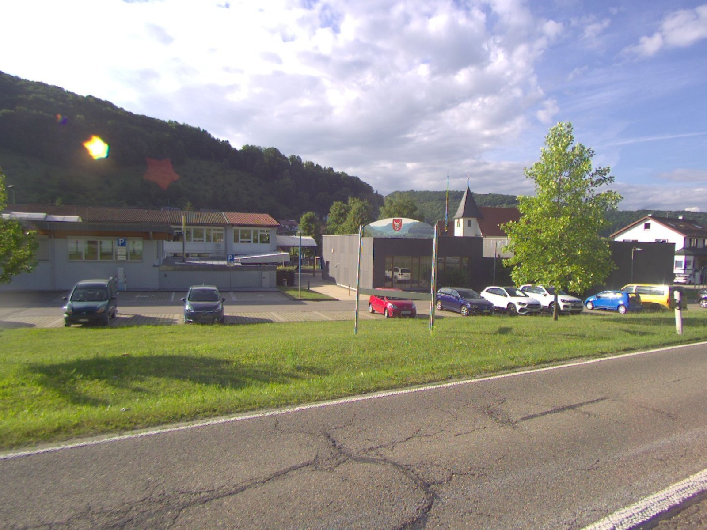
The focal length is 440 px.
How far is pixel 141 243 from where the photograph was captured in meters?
32.5

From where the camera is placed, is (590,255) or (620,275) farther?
(620,275)

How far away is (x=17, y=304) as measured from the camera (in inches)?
920

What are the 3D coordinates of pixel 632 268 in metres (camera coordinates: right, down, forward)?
(30.26, 0.34, 47.65)

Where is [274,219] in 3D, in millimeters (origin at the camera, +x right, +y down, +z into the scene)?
(-10032, -5530, 54689)

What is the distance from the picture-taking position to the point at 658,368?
677cm

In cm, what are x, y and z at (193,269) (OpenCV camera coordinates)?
(-1274, 31, 3439)

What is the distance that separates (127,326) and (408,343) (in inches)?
484

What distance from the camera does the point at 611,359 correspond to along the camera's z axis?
24.0ft

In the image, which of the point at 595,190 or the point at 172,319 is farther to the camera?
the point at 172,319

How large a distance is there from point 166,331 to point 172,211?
41.9m

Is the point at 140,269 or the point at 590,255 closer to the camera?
the point at 590,255

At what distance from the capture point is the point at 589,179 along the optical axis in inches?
702

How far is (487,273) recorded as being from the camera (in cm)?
4089

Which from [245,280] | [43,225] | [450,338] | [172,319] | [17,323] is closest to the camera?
[450,338]

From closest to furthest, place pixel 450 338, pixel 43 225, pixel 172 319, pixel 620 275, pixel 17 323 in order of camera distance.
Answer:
pixel 450 338 → pixel 17 323 → pixel 172 319 → pixel 43 225 → pixel 620 275

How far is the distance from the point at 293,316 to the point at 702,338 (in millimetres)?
16204

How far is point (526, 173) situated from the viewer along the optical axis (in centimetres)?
1822

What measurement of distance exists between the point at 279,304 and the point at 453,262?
56.6 ft

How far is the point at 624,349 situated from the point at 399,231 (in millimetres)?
6883

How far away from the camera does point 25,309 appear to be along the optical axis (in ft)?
70.9

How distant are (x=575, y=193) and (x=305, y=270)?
4672cm

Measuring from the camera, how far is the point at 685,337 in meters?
10.2
